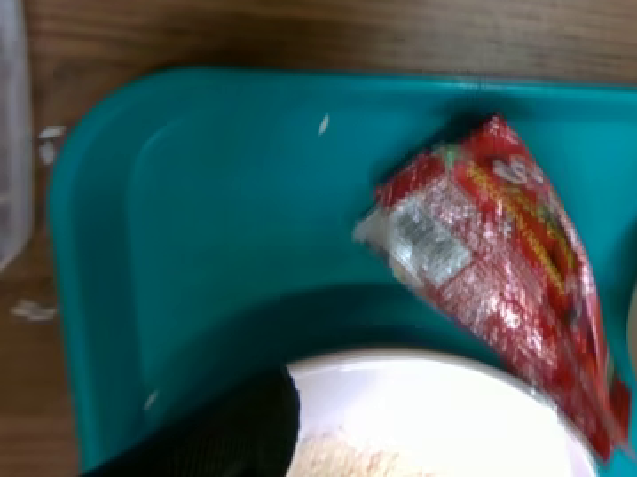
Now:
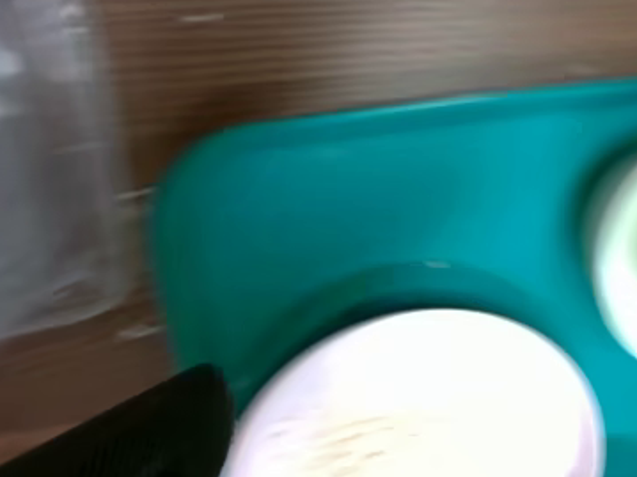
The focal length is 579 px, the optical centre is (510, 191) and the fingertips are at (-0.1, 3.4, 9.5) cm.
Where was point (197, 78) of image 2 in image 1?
out of view
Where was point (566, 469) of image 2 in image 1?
out of view
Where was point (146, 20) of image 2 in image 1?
out of view
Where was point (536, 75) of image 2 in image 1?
[616, 70]
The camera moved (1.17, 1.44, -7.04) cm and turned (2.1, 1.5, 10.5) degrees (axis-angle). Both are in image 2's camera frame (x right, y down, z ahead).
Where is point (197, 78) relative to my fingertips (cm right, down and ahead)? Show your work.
In image 1: out of view, so can't triangulate
Depth ≈ 24.4 cm
Right of the camera = (x - centre x) * depth / focal length = (197 - 510) * 24.4 / 579 = -13.2 cm
Down from the camera = (y - centre y) * depth / focal length = (78 - 191) * 24.4 / 579 = -4.8 cm
Offset = (right, down, depth) - fingertips = (-13.2, -4.8, 24.4) - (-0.1, 3.4, 9.5) = (-13.1, -8.2, 14.9) cm
Between the fingers? no
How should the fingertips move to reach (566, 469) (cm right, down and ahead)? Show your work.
In image 1: out of view, so can't triangulate
Depth ≈ 31.5 cm
Right of the camera = (x - centre x) * depth / focal length = (566 - 510) * 31.5 / 579 = 3.0 cm
Down from the camera = (y - centre y) * depth / focal length = (469 - 191) * 31.5 / 579 = 15.1 cm
Offset = (right, down, depth) - fingertips = (3.0, 15.1, 31.5) - (-0.1, 3.4, 9.5) = (3.1, 11.7, 22.0) cm
Between the fingers? no
